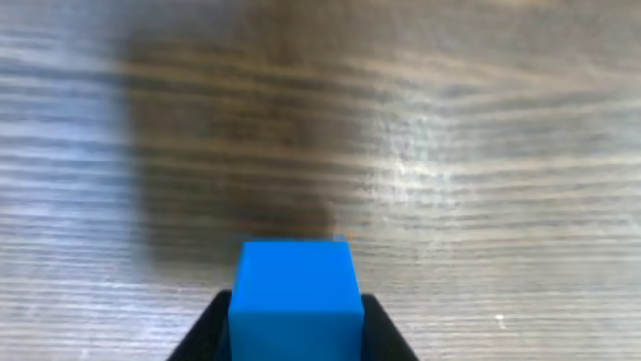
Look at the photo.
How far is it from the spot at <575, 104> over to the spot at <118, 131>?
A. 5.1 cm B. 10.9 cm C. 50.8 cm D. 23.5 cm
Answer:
B. 10.9 cm
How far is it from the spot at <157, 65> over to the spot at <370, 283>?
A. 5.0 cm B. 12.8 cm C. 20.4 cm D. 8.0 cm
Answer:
D. 8.0 cm
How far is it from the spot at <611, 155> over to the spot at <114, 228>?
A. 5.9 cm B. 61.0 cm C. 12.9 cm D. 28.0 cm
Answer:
C. 12.9 cm
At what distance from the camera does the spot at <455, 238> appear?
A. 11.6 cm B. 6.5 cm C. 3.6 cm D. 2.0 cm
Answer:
A. 11.6 cm
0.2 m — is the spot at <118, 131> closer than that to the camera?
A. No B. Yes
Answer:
B. Yes
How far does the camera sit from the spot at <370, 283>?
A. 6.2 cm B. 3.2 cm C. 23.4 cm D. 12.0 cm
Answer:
D. 12.0 cm
